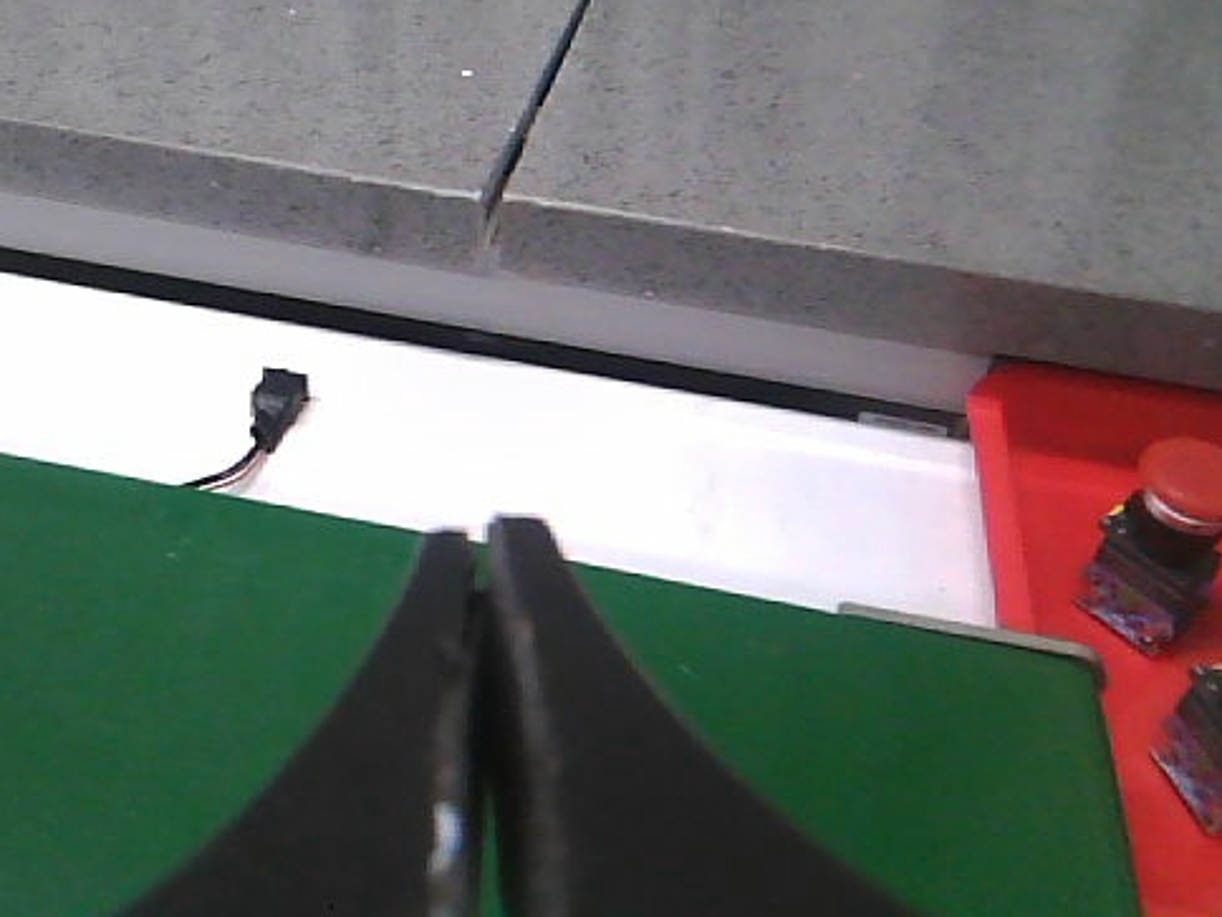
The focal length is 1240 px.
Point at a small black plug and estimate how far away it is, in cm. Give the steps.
Location: (284, 392)
Endpoints: (257, 440), (291, 372)
Size in pixels = √((291 − 257)² + (440 − 372)²) = 76 px
True size ≈ 3.5 cm
Distance from the camera = focal length × true size ÷ size in pixels = 1240 × 3.5 ÷ 76 = 57.1 cm
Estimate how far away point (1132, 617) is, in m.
0.456
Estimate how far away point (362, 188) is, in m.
0.535
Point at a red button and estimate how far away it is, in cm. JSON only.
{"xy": [1192, 476], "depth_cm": 42.7}
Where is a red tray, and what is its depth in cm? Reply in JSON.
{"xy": [1056, 435], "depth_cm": 53.5}
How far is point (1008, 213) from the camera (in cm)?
52.8
